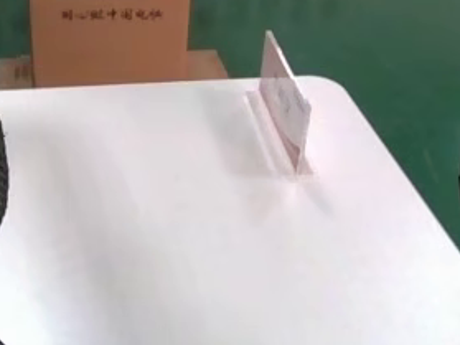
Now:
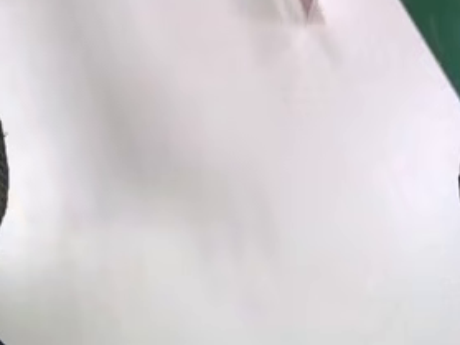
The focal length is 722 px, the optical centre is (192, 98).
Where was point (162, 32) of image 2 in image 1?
[154, 195]
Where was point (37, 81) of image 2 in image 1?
[32, 255]
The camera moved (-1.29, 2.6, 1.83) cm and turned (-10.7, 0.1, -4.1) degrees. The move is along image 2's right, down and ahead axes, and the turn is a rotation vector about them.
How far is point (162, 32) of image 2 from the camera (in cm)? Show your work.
In image 1: (154, 195)
Lens distortion: small
Corrected for the turn = (154, 195) rotated by (10.7, -0.1, 4.1) degrees = (151, 57)
Shift in y = 57 − 32 = 25 px
Pixels from centre = 57 − 98 = -41 px
Depth = (focal length × move down − pixels from centre × move ahead) / shift = (722 × 2.6 − (-41) × 1.83) / 25 = (1877.2 − (-75.03)) / 25 = 1952.23 / 25 = 78.1 cm
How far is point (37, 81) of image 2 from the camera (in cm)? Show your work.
In image 1: (32, 255)
Lens distortion: small
Corrected for the turn = (32, 255) rotated by (10.7, -0.1, 4.1) degrees = (28, 106)
Shift in y = 106 − 81 = 25 px
Pixels from centre = 106 − 98 = 8 px
Depth = (focal length × move down − pixels from centre × move ahead) / shift = (722 × 2.6 − 8 × 1.83) / 25 = (1877.2 − 14.64) / 25 = 1862.56 / 25 = 74.5 cm
